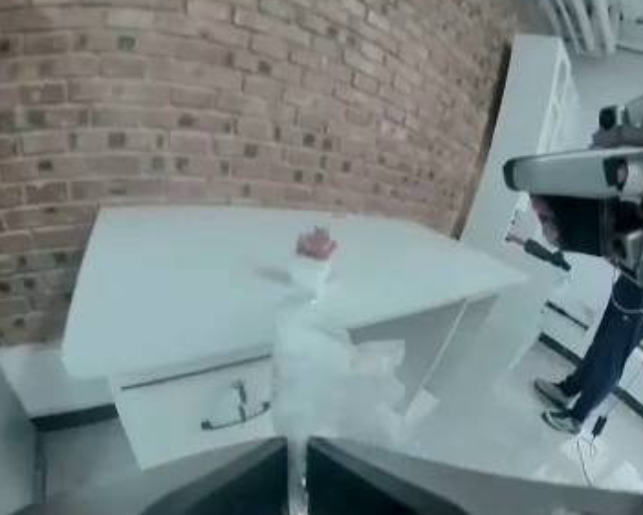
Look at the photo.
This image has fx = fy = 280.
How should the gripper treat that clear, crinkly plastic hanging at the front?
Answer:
Pinch it gently and avoid snagging it.
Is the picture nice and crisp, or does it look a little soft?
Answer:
It looks rather soft and hazy, with blurred details and a cool tint.
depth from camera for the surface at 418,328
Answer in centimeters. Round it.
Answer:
86 centimetres
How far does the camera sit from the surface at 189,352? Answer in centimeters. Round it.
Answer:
23 centimetres
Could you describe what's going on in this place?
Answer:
A white desk stands against a brick wall, with a small white item with a reddish top sitting on it. Crinkly translucent plastic hangs in front of the desk, near the dark gripper tips. On the right, a person in dark trousers stands near some mechanical equipment and tall white furniture.
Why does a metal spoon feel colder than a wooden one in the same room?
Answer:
Metal conducts heat away from your hand faster than wood does.
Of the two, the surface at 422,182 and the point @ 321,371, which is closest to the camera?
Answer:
the point @ 321,371
